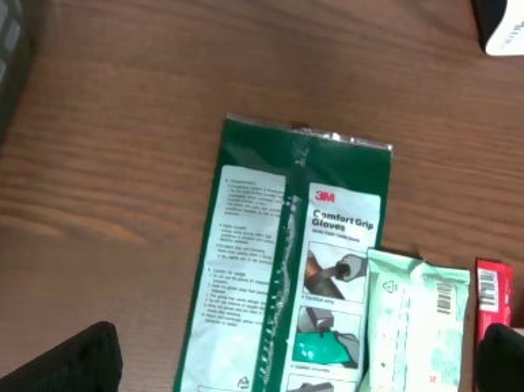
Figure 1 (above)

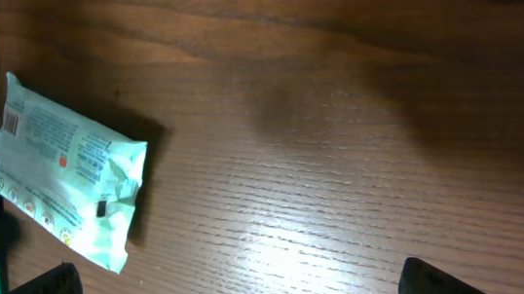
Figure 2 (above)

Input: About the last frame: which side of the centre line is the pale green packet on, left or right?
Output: left
